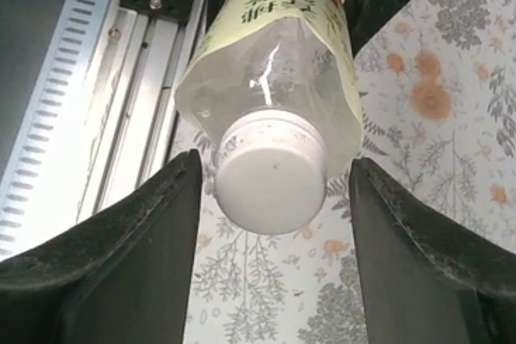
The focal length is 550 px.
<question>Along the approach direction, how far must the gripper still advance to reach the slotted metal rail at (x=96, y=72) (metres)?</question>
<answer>Still 0.274 m.</answer>
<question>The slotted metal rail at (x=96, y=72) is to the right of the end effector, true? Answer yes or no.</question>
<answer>no</answer>
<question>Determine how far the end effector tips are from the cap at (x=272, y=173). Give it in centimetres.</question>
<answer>About 0.9 cm from the cap at (x=272, y=173).</answer>
